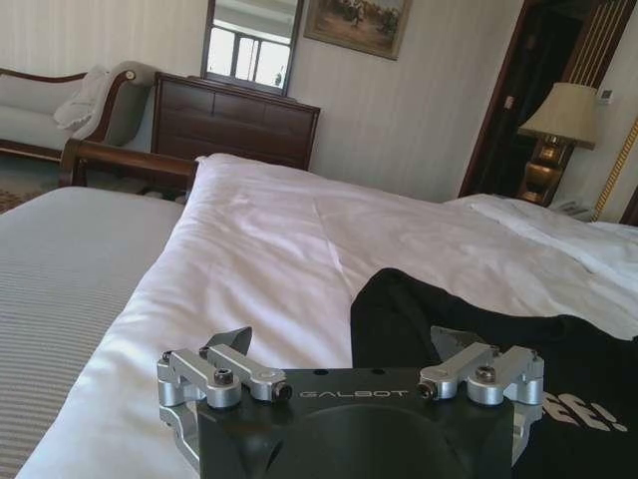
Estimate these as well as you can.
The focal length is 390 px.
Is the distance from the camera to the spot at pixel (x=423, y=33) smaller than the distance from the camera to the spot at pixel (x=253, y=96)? No.
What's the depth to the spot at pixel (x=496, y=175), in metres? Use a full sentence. The photo places the spot at pixel (x=496, y=175) at a depth of 3.59m.
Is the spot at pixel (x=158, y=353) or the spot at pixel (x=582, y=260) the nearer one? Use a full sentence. Between the spot at pixel (x=158, y=353) and the spot at pixel (x=582, y=260), the one that comes first in depth is the spot at pixel (x=158, y=353).
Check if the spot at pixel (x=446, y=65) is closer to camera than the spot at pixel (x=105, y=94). No.
